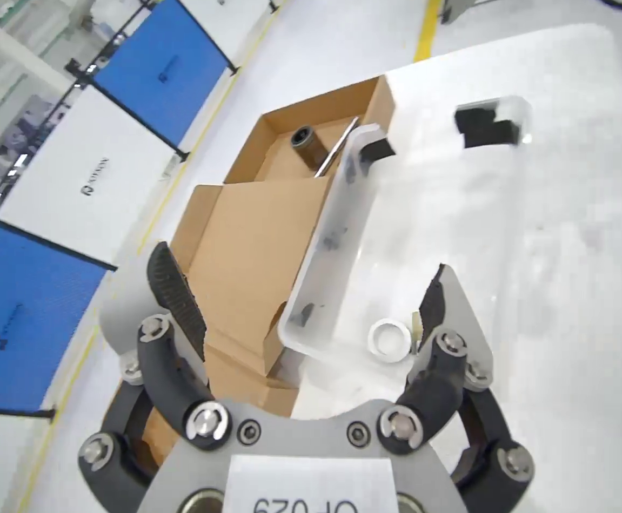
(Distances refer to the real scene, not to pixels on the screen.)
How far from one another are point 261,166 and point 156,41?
2.96m

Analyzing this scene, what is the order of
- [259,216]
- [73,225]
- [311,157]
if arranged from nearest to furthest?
[259,216]
[311,157]
[73,225]

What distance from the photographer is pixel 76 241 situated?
2.06 meters

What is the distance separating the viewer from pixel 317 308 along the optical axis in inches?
12.68

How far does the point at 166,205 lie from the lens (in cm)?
240.7

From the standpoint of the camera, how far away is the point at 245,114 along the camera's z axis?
235.7 centimetres

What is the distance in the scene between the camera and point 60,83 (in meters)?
2.21

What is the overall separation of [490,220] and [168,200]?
2.71m

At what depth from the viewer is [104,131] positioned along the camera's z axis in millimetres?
2149

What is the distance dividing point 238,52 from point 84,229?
8.646ft

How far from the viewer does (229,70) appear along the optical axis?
2.95m

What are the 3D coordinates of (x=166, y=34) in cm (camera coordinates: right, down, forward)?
(-147.6, -228.3, 239.1)

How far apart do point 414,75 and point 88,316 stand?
290.3 cm

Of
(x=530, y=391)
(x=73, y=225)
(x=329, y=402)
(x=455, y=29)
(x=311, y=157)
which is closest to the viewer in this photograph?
(x=530, y=391)

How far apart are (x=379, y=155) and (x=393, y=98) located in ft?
0.66

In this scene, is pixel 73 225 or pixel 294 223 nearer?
pixel 294 223

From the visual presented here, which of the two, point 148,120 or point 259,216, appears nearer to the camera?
point 259,216

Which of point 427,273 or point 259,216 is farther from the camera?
point 259,216

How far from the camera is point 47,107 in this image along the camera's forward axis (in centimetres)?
244.8

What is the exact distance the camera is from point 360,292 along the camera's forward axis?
0.35m

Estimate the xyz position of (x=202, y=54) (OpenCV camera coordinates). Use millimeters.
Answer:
(-1222, -2278, 2708)

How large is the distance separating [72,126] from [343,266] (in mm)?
2850

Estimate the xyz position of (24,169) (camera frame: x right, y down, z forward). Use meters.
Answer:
(-2.251, -0.680, 1.757)
